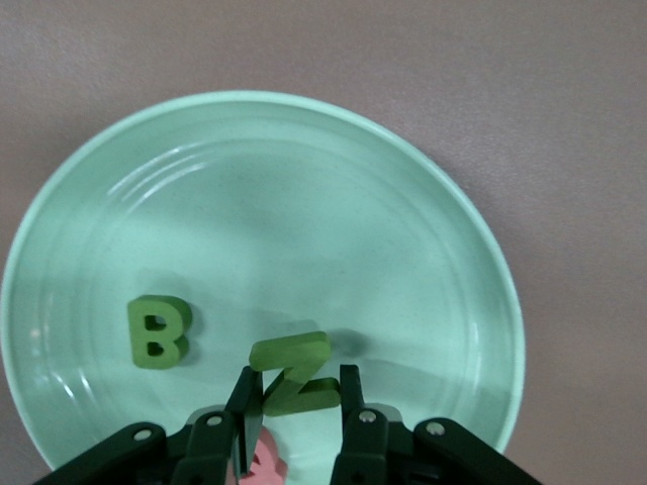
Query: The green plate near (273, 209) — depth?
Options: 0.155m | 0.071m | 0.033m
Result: 0.155m
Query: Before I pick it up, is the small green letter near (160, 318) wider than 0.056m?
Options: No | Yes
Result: No
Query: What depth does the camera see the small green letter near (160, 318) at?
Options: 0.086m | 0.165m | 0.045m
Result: 0.165m
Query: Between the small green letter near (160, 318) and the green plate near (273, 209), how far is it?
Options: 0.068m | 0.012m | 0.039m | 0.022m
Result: 0.068m
